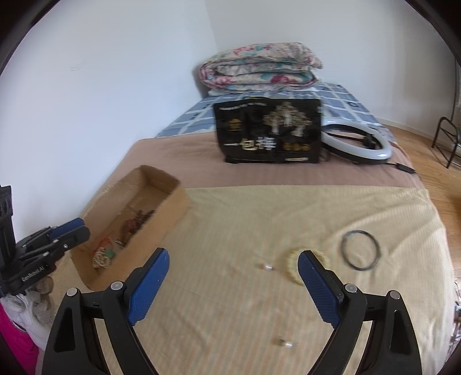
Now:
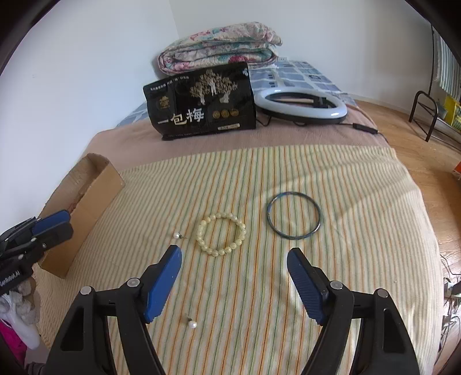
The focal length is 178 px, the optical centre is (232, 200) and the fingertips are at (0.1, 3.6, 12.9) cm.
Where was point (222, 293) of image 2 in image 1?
[310, 316]
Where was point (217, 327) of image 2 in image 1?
[306, 344]
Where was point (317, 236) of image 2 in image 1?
[377, 268]
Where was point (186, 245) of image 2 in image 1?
[278, 276]
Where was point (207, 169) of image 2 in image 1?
[287, 203]
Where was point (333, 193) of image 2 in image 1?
[387, 231]
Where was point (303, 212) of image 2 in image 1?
[367, 248]
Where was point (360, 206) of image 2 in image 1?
[405, 242]
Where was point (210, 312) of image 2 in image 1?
[301, 333]
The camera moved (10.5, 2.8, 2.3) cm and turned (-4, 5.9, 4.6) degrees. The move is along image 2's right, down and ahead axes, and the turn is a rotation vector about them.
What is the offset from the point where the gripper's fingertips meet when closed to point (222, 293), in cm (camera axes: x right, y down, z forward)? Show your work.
Match in image 1: (310, 316)
Lens distortion: too large to triangulate
Depth ≈ 17.2 cm
Right of the camera ≈ -1.1 cm
Down from the camera ≈ 10.0 cm
Offset = (right, down, depth) - fingertips = (-1.1, 10.0, 17.2) - (0.1, 3.6, 12.9) = (-1.2, 6.4, 4.3) cm
Between the fingers? no
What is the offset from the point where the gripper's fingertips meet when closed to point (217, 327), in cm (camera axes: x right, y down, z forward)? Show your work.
Match in image 1: (306, 344)
Lens distortion: too large to triangulate
Depth ≈ 14.9 cm
Right of the camera ≈ -1.5 cm
Down from the camera ≈ 13.1 cm
Offset = (right, down, depth) - fingertips = (-1.5, 13.1, 14.9) - (0.1, 3.6, 12.9) = (-1.6, 9.5, 2.0) cm
Between the fingers? no
